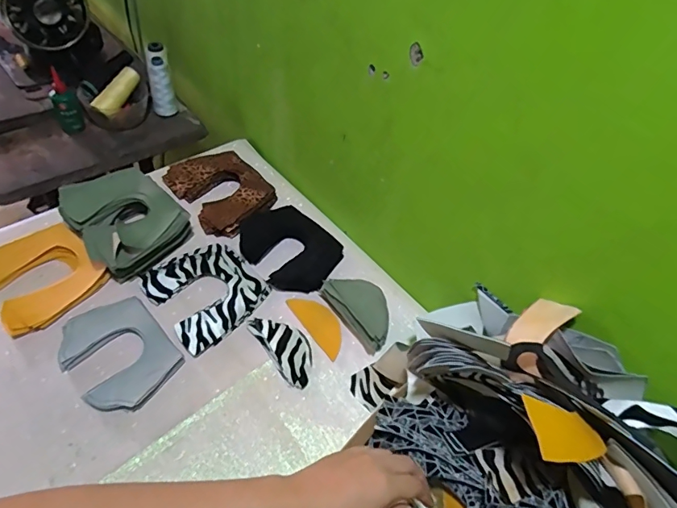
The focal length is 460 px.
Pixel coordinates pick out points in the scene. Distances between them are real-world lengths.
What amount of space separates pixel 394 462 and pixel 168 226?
469 millimetres

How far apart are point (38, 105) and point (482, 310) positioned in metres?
0.884

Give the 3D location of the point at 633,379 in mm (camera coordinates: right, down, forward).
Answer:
(296, 126, 463)

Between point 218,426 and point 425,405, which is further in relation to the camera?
point 218,426

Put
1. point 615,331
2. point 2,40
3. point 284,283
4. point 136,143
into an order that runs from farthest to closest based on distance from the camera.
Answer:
point 2,40 > point 136,143 > point 284,283 > point 615,331

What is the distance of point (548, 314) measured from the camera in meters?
0.502

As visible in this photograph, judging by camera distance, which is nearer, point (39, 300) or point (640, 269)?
point (640, 269)

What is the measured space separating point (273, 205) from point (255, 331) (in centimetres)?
24.2

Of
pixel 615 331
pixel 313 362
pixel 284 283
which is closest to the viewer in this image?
pixel 615 331

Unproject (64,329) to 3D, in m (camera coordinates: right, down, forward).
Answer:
(-0.359, 0.099, 0.606)

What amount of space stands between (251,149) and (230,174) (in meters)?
0.111

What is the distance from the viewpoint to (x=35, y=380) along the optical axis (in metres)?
0.563

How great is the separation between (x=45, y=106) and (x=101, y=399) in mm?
636

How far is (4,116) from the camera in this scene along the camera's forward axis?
880 millimetres

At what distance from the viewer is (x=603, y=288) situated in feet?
1.560

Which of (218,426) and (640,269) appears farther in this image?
(218,426)

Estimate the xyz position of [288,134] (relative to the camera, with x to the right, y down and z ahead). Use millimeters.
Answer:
(-86, -207, 797)

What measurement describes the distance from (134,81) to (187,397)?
63.9 cm

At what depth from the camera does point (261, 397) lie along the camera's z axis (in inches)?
23.16

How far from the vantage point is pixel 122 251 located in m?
0.642

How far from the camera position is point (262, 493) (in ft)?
1.141

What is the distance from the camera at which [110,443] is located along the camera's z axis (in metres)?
0.536

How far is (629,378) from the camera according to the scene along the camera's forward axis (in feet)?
1.520
